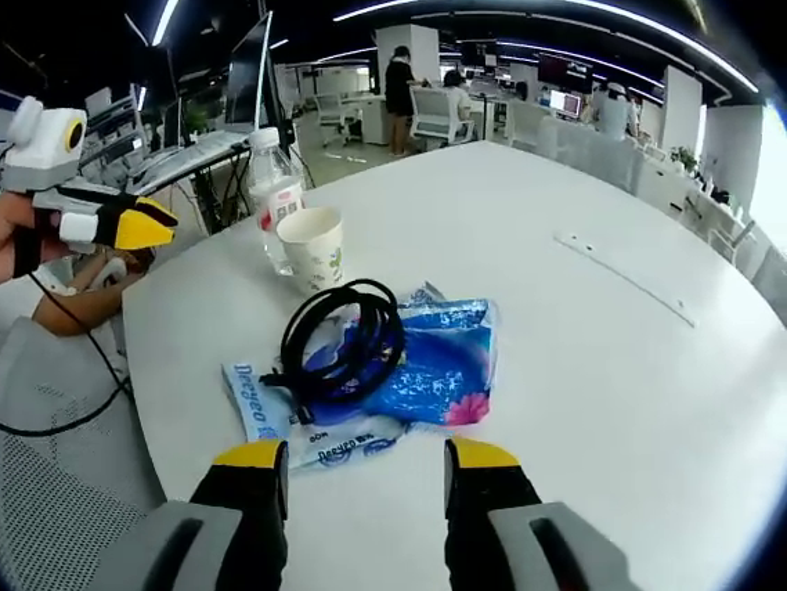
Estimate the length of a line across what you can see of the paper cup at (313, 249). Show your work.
Physical size ≈ 5.5 cm
Edge pixels: (288, 258), (342, 239)
Apparent size = √((342 - 288)² + (258 - 239)²) = 57 px
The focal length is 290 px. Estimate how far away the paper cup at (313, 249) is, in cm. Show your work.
Distance from the camera = focal length × physical size / apparent size = 290 × 5.5 / 57 = 28.0 cm
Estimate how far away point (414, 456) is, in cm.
18.8
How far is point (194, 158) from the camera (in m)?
0.398
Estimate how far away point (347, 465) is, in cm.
18.8
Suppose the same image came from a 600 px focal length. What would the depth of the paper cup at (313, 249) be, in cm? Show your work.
Distance from the camera = focal length × physical size / apparent size = 600 × 5.5 / 57 = 57.9 cm
